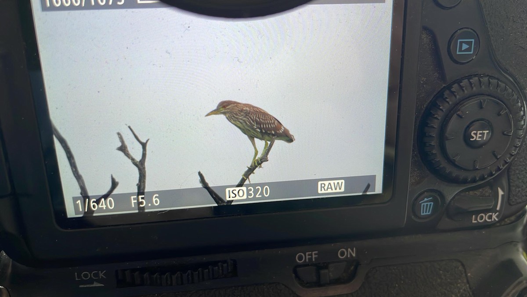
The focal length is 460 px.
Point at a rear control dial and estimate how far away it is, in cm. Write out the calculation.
Pixel: (477, 133)
Endpoints: (455, 163), (500, 101)
Size in the image = √((500 − 455)² + (163 − 101)²) = 77 px
Actual size ≈ 1.5 cm
Distance from the camera = focal length × actual size ÷ size in the image = 460 × 1.5 ÷ 77 = 9.0 cm
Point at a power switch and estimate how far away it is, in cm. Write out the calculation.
Pixel: (326, 273)
Endpoints: (295, 277), (356, 269)
Size in the image = √((356 − 295)² + (277 − 269)²) = 62 px
Actual size ≈ 1.2 cm
Distance from the camera = focal length × actual size ÷ size in the image = 460 × 1.2 ÷ 62 = 8.9 cm
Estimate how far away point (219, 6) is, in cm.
7.9
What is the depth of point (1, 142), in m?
0.080
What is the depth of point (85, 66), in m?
0.079
